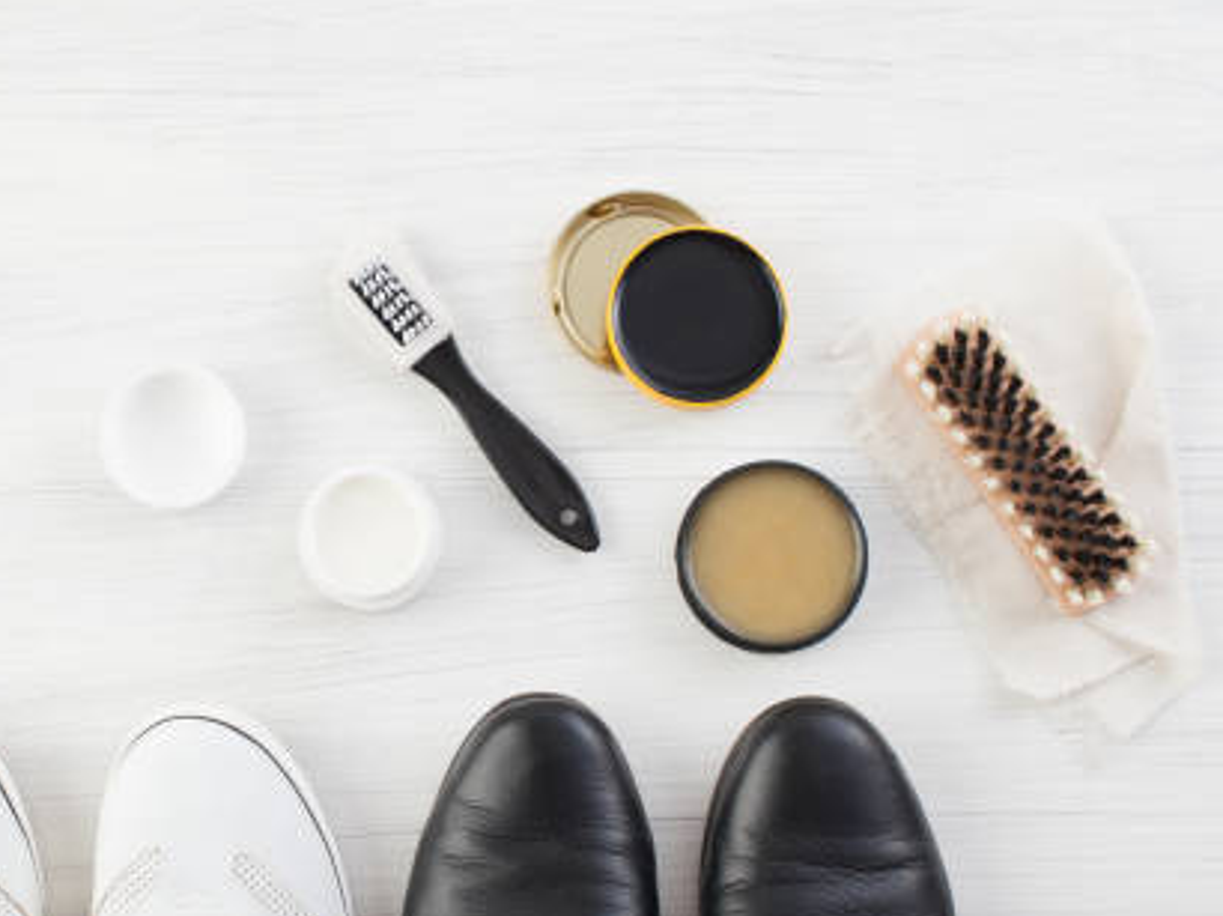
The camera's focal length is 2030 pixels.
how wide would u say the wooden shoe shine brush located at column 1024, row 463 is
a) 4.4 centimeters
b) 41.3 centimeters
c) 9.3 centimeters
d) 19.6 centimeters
a
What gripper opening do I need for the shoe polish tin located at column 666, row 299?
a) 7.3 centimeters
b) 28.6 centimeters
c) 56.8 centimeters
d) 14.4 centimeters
a
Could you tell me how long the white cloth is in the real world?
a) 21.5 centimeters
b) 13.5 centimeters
a
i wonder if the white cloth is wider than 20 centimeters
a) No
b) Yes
a
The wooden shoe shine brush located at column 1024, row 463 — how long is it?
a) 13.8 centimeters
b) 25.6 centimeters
a
